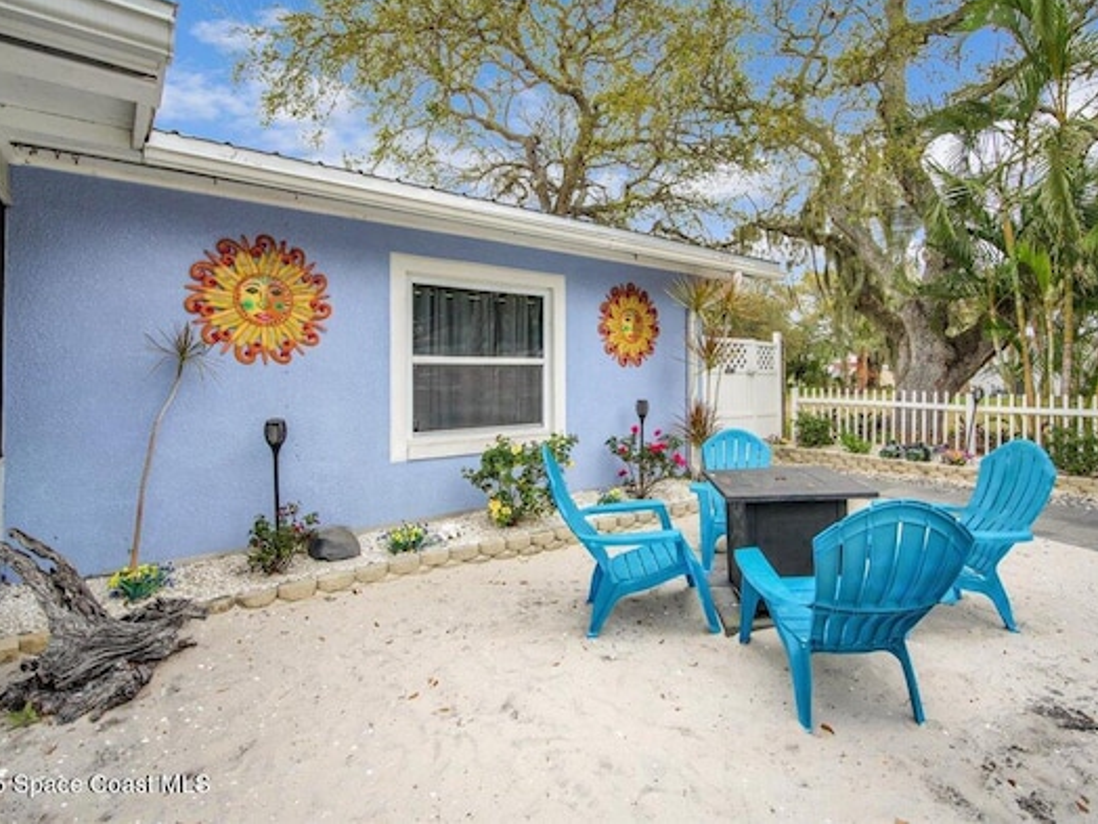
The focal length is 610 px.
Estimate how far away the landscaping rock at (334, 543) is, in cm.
440.2
